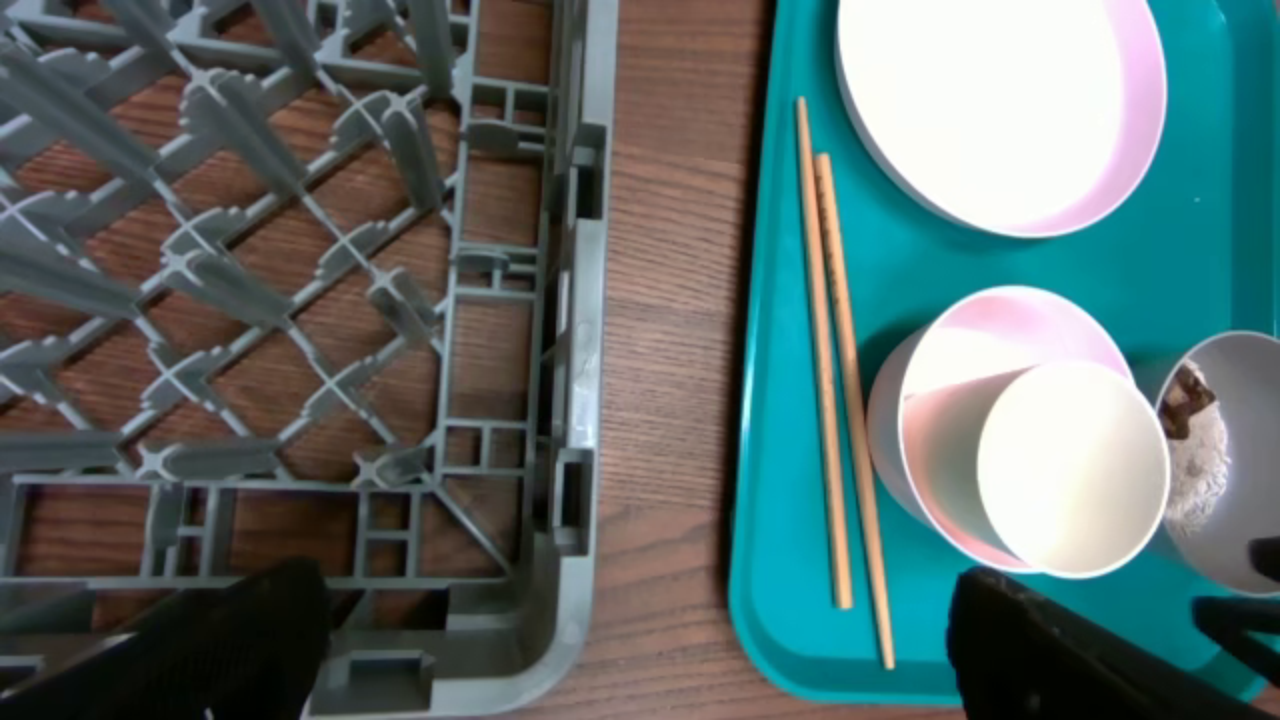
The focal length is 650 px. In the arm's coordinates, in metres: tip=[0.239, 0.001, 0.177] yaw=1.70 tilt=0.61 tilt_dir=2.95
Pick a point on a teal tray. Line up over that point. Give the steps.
Teal tray: at (1193, 227)
Spot straight below the gripper: (569, 518)
Offset right in the picture ≈ 0.357 m
Offset up in the picture ≈ 0.143 m
Picture right, in the arm's axes = (cos(yaw), sin(yaw)) = (cos(1.70), sin(1.70)) = (-0.129, 0.992)
Picture up, in the arm's axes = (-sin(yaw), cos(yaw)) = (-0.992, -0.129)
Move = offset right × picture right + offset up × picture up = 0.357 × (-0.129, 0.992) + 0.143 × (-0.992, -0.129) = (-0.188, 0.336) m
Target = tip + move = (0.239, 0.001) + (-0.188, 0.336) = (0.051, 0.337) m
Distance to move = √((-0.188)² + 0.336²) = 0.385 m
Lined up to begin with (within 0.02 m)? 0.385 ≥ 0.02, so no
